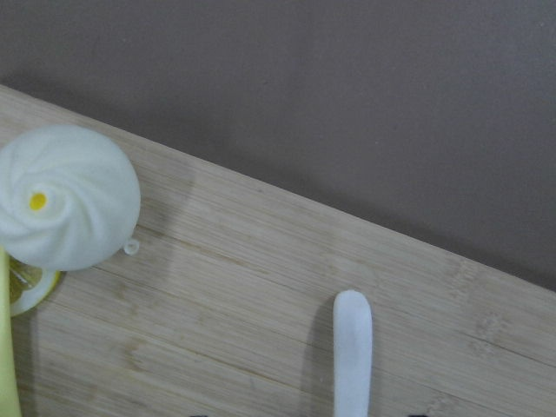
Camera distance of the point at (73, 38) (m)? Estimated at 0.192 metres.
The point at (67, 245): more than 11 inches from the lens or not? no
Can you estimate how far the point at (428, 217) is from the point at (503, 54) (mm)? My estimate is 88 millimetres.
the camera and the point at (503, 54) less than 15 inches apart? yes
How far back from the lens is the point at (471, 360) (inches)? About 7.8 inches.
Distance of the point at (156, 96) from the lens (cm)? That's 19.5 centimetres.
